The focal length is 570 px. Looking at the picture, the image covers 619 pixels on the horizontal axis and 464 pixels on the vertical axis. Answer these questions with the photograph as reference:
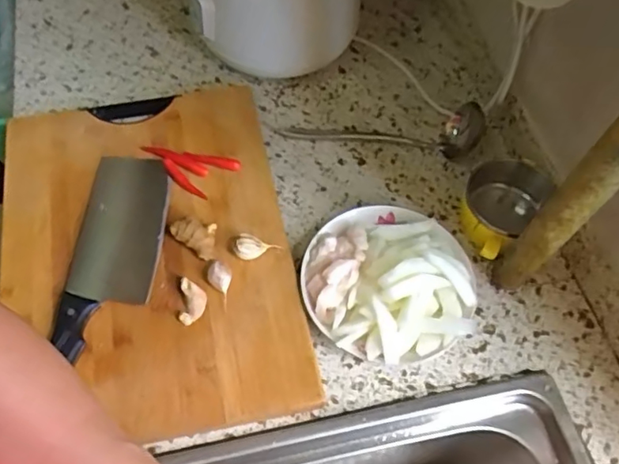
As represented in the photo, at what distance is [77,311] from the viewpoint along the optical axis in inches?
20.82

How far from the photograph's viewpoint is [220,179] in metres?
0.631

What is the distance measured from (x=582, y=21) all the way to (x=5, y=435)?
59.6cm

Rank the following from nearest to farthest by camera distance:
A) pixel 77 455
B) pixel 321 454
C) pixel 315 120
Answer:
pixel 77 455 → pixel 321 454 → pixel 315 120

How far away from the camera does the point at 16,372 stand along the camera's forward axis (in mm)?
307

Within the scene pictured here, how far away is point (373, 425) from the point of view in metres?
0.522

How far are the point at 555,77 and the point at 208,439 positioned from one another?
526mm

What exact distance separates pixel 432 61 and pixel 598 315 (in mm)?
386

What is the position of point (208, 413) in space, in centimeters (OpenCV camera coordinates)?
(-9.1, 16.3, 50.2)

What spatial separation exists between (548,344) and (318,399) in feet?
0.787

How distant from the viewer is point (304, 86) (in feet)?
2.420

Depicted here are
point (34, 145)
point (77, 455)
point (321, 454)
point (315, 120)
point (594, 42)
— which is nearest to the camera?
point (77, 455)

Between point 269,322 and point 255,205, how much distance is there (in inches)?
5.29

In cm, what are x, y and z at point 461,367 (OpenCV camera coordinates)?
(14.7, 13.2, 55.6)

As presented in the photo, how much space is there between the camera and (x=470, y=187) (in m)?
0.664

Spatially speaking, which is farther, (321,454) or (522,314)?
(522,314)

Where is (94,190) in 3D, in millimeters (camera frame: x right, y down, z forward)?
(-234, -46, 606)

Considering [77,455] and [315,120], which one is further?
[315,120]

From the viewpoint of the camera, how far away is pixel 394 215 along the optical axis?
0.607 metres

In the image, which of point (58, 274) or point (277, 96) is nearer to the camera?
point (58, 274)

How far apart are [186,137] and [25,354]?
384 millimetres

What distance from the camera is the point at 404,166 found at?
68.2cm

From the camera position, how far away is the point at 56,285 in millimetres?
554
